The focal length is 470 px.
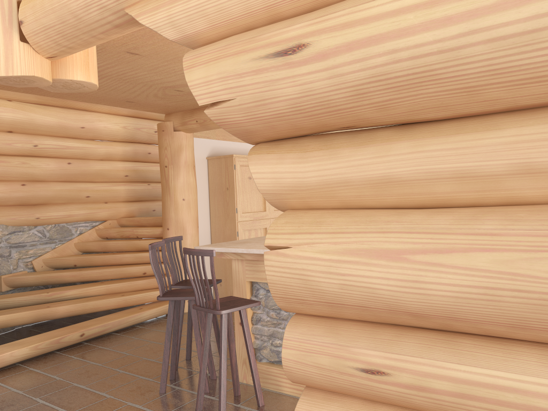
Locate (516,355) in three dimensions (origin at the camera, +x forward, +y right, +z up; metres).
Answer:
(1.52, 0.77, -0.48)

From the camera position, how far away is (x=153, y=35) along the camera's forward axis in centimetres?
384

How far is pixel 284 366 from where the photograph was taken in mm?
1997

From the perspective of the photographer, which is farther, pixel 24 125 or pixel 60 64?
pixel 24 125

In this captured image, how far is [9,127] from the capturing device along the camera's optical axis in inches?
258

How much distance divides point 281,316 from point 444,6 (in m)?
3.10

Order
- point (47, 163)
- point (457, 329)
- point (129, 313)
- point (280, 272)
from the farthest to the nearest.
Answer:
point (47, 163) > point (129, 313) > point (280, 272) > point (457, 329)

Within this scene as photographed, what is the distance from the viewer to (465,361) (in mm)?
1584

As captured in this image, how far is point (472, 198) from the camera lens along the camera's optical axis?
1653mm

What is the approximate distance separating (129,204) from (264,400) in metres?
5.05

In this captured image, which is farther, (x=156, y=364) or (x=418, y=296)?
(x=156, y=364)

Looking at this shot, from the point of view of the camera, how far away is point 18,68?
324cm

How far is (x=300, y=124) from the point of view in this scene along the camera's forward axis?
1971 millimetres

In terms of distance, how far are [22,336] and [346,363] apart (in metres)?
5.82

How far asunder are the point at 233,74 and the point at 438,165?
92 cm

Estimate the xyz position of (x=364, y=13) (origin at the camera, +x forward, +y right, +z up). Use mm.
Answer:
(1689, 323, 683)

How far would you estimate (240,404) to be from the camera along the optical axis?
390cm

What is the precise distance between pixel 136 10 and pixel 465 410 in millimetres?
2430

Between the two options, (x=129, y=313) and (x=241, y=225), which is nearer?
(x=129, y=313)

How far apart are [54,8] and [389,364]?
2.81 m

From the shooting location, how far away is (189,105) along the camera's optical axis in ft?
22.0

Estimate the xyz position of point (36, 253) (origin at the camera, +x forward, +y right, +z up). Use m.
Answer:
(6.91, -3.46, -0.71)

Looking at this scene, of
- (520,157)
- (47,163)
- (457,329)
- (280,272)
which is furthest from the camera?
(47,163)
